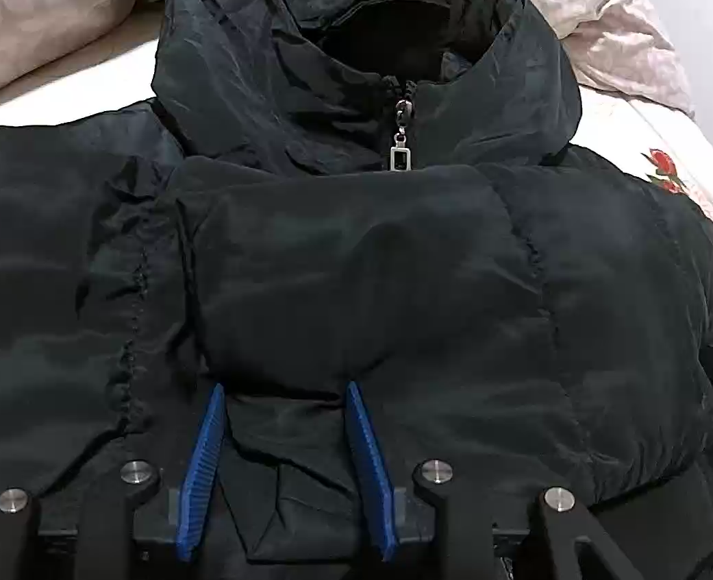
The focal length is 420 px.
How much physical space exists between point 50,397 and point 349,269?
84mm

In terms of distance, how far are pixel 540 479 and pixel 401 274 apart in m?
0.070

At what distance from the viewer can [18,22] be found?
16.9 centimetres

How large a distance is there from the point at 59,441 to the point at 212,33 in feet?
0.653

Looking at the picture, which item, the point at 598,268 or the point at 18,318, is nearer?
the point at 18,318

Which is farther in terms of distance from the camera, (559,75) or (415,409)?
(559,75)

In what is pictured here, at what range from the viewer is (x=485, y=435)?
106 mm

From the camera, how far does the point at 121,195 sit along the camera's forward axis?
114 millimetres

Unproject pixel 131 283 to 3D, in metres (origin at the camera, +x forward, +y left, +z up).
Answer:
(0.103, 0.061, 0.002)

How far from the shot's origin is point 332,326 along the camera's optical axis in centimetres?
11.0

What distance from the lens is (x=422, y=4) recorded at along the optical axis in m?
0.189

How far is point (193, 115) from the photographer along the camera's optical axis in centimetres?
16.5

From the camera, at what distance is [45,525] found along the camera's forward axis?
5.2 centimetres

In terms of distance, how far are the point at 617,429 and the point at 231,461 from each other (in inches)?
4.56

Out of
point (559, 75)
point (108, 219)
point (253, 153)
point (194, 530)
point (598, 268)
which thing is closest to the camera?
point (194, 530)

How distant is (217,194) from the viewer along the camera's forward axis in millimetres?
114

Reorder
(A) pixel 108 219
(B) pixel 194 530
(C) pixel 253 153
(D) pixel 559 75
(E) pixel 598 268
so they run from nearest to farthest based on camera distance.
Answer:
(B) pixel 194 530, (A) pixel 108 219, (E) pixel 598 268, (C) pixel 253 153, (D) pixel 559 75

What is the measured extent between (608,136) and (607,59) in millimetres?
149

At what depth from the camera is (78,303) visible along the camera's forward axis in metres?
0.094

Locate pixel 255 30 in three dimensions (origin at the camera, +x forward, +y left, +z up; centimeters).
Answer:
(18.4, 4.7, 13.5)

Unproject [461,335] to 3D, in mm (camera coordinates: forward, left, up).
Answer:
(117, -30, -13)
